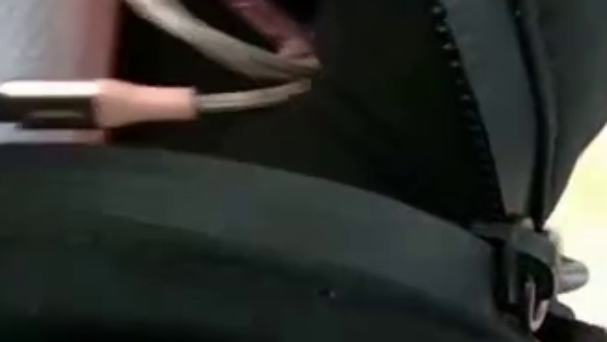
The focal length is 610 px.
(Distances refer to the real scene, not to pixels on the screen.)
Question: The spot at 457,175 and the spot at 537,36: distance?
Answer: 2.8 centimetres.

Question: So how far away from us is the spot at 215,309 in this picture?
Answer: 6.6 centimetres.

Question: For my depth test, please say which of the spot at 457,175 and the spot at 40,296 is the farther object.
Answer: The spot at 457,175.

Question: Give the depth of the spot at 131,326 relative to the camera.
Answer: 6.7 centimetres.

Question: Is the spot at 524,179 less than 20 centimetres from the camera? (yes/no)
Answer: Yes.

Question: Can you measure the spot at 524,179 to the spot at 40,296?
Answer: 8.0 centimetres.

